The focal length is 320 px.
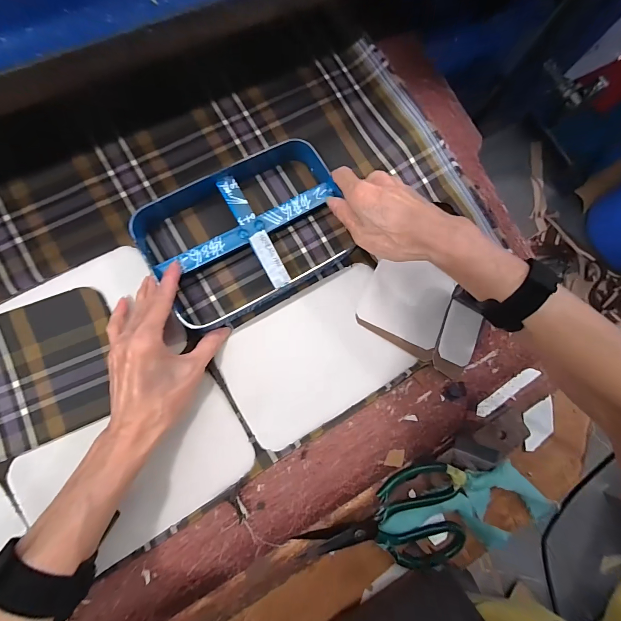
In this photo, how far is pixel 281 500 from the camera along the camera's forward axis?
0.321 m

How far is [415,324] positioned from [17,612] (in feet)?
1.227

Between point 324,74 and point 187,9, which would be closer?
point 187,9

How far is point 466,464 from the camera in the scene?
1.124 feet

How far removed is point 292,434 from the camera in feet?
1.078

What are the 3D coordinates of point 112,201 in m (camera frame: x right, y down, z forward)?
(-0.214, -0.118, 0.349)

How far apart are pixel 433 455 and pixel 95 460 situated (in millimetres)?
325

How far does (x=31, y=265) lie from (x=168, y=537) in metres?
0.301

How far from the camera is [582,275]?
1.383 meters

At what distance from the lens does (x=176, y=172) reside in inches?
14.18

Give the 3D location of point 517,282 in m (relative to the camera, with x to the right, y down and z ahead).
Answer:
(0.167, -0.023, 0.261)

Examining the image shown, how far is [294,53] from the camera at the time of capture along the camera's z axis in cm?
38.9

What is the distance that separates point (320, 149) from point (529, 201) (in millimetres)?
1503

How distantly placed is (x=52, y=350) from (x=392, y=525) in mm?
400

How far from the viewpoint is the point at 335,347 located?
1.150ft

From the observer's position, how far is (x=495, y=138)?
1.543 meters

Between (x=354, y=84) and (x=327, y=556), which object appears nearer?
(x=327, y=556)

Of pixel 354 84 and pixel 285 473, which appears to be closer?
pixel 285 473

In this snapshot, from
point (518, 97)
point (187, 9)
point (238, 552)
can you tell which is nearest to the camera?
point (187, 9)

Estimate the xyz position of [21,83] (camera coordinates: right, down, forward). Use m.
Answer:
(-0.257, -0.202, 0.287)

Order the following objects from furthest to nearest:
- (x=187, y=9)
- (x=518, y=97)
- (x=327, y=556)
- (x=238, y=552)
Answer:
(x=518, y=97)
(x=327, y=556)
(x=238, y=552)
(x=187, y=9)

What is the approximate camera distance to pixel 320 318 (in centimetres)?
35.3

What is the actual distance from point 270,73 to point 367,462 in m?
0.455
